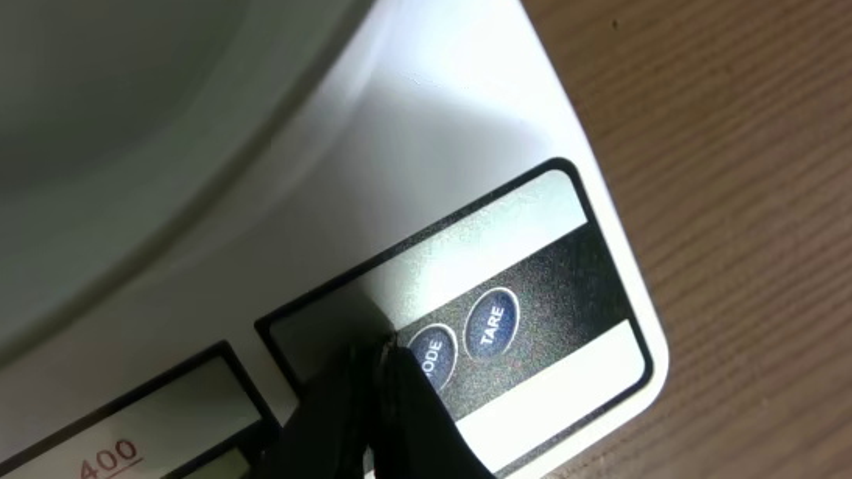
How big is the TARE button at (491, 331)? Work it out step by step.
Physical span ~ 1.4 cm
Edges: (491, 290), (491, 356)
Span in pixels = 356 - 290 = 66 px
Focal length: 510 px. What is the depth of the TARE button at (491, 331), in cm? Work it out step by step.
Depth = focal length * physical span / span in pixels = 510 * 1.4 / 66 = 10.8 cm
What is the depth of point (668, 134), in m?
0.126
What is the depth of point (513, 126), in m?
0.098
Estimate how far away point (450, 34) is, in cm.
9.5
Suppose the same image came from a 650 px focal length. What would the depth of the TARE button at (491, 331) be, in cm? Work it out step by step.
Depth = focal length * physical span / span in pixels = 650 * 1.4 / 66 = 13.8 cm
